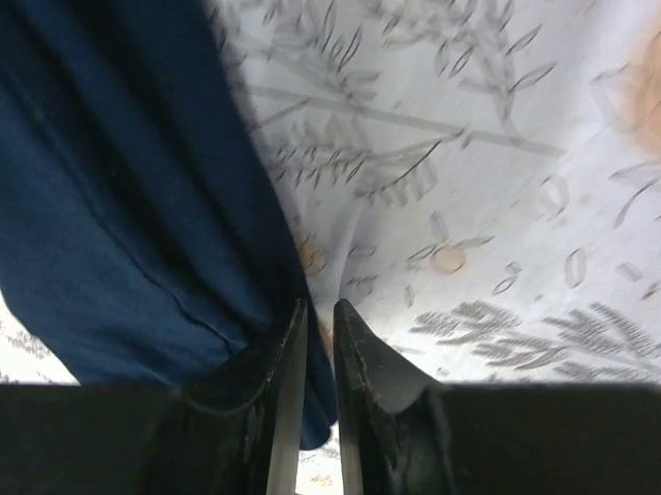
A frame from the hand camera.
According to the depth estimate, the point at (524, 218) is 12 cm from the camera.
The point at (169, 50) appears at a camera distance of 11 cm.
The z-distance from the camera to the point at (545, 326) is 14 cm.
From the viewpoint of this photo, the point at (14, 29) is 11 cm away.
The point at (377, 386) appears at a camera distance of 8 cm.
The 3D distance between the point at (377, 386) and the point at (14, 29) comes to 12 cm.
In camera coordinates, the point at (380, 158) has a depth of 12 cm.
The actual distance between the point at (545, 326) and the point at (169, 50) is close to 13 cm.
